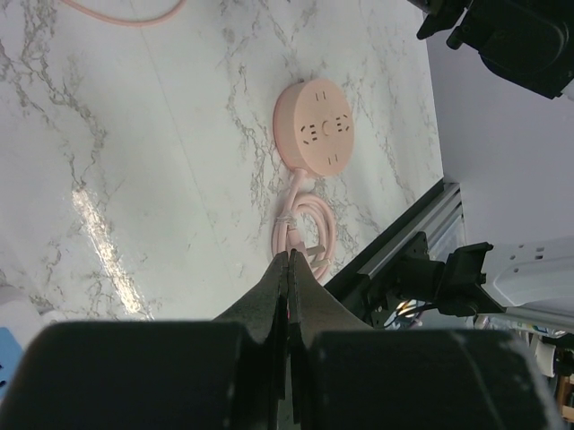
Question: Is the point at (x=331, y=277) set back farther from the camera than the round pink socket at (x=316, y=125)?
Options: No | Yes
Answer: Yes

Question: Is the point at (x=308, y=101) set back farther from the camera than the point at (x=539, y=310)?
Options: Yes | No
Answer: No

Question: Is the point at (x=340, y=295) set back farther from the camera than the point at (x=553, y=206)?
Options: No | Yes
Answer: No

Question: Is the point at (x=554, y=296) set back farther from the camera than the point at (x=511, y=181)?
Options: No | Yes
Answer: No

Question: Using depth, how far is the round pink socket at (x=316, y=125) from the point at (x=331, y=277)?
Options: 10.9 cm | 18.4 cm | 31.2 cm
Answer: 18.4 cm

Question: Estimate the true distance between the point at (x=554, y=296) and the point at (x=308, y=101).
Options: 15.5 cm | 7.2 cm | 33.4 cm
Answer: 33.4 cm

